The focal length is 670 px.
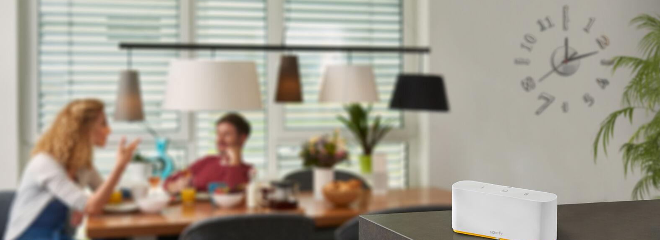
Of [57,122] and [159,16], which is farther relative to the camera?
[159,16]

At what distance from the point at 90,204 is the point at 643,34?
2.23 meters

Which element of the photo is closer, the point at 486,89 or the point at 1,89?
the point at 486,89

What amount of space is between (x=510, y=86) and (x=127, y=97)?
2423 millimetres

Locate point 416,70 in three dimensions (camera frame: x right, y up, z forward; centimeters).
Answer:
(47, 27, 361)

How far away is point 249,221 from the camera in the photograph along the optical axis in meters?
2.05

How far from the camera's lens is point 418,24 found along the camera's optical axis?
12.5 ft

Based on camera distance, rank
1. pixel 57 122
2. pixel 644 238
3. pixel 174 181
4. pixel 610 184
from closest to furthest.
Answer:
pixel 644 238 < pixel 610 184 < pixel 57 122 < pixel 174 181

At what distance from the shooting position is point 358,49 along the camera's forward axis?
2943 mm

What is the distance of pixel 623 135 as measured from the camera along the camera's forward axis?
482 millimetres

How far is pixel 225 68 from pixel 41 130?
1.57 meters

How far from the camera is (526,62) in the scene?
53 cm

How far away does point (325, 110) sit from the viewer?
3.78 metres

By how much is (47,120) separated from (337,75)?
1.68 meters

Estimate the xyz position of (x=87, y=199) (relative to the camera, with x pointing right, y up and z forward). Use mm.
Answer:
(-865, -283, 2393)

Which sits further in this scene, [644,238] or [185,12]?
[185,12]

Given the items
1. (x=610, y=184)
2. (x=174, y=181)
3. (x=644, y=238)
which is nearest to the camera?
(x=644, y=238)

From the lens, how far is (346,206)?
2.62m

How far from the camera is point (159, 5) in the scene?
11.8 ft

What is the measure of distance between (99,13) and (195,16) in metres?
0.49

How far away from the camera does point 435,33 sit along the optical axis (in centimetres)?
66

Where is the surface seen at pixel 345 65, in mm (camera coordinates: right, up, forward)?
(66, 226, 2754)

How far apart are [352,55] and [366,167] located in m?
0.88
